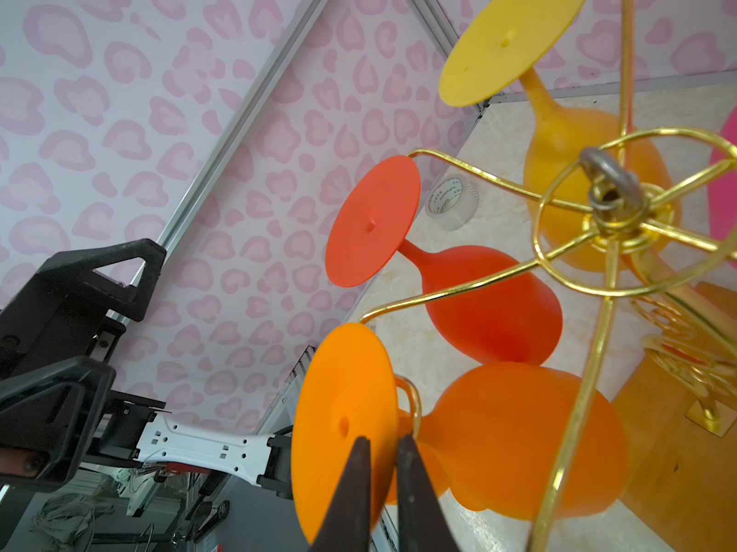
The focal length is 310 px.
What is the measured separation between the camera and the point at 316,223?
2.353 feet

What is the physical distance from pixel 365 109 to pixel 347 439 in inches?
27.06

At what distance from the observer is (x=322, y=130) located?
0.65 m

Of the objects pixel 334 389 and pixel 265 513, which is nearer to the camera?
pixel 334 389

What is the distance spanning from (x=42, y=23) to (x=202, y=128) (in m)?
0.21

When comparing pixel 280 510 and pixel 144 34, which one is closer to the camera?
pixel 144 34

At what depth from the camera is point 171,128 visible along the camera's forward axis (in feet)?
1.81

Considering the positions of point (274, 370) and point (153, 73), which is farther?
point (274, 370)

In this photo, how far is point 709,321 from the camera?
0.11 meters

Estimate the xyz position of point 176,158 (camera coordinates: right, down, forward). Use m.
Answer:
(-0.343, -0.197, 0.570)

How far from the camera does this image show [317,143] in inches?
25.86

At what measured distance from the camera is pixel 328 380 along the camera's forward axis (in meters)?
0.13

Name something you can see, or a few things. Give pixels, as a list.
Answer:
- wine glass rack (610, 201)
- orange wine glass (342, 420)

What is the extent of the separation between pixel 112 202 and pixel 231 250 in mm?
203

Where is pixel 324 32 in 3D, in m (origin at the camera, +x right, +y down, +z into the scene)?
(-0.083, -0.430, 0.590)

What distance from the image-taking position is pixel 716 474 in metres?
0.24

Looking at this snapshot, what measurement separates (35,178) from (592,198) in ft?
2.39

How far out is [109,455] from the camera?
1.486 ft
